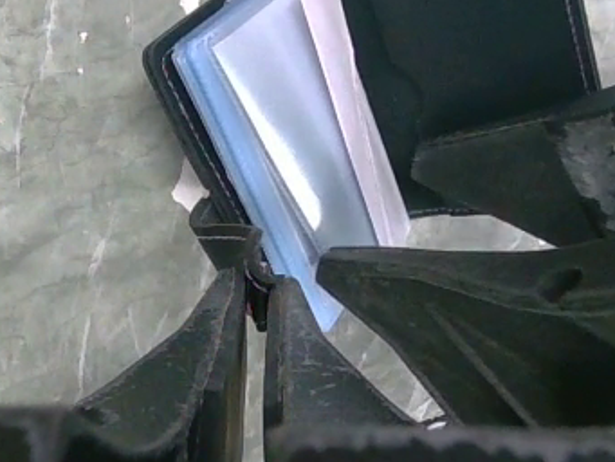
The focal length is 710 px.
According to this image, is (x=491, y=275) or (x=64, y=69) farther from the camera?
(x=64, y=69)

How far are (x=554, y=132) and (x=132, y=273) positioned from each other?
128mm

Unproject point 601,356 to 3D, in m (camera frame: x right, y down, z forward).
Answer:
(0.059, 0.025, 0.144)

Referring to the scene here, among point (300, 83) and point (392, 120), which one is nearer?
point (300, 83)

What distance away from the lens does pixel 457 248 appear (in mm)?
291

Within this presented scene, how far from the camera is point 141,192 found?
21.0 cm

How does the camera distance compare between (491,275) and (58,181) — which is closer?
(491,275)

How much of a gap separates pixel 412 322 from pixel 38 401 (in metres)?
0.113

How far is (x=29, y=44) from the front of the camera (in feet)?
0.597

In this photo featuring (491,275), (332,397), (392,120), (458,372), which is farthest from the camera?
(392,120)

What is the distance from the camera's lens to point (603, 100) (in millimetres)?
184

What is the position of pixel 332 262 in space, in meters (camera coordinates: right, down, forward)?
(0.007, 0.008, 0.188)

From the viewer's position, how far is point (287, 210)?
19.3 centimetres

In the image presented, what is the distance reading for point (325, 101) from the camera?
19.9cm

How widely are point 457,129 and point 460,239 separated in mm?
79

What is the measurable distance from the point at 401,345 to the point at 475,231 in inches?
4.76

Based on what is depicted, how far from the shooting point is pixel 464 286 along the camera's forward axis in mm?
152

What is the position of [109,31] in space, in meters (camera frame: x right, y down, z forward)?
(-0.055, -0.055, 0.192)

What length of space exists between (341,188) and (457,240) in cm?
10.0

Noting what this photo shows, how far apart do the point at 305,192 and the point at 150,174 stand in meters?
0.049

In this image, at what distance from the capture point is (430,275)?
16.2cm

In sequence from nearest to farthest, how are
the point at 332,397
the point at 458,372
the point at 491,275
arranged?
the point at 332,397 → the point at 491,275 → the point at 458,372

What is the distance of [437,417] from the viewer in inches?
12.13
